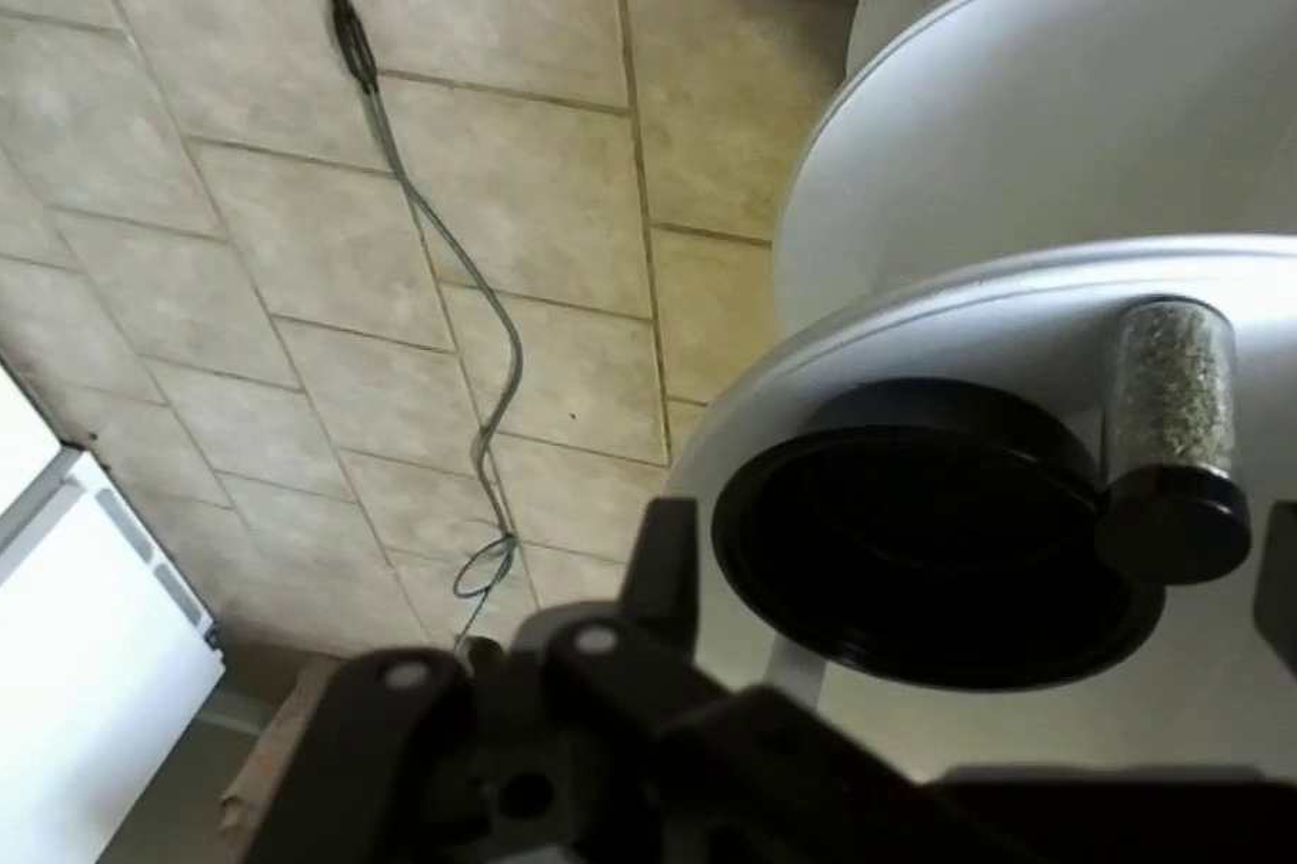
Question: right or left: where does the spice bottle at column 1173, row 400 have to go to get to the black bowl at column 933, row 553?
Answer: left

Question: If the black bowl at column 933, row 553 were pushed to the spice bottle at column 1173, row 400, would it move closer to the viewer or farther from the viewer?
Answer: closer

Question: Is the spice bottle at column 1173, row 400 thinner than 4 inches in width? Write 1 for yes and 0 for no.
Answer: 1

Question: With the black bowl at column 933, row 553 as the fixed target, is the spice bottle at column 1173, row 400 moved down or up in the image?
Answer: down

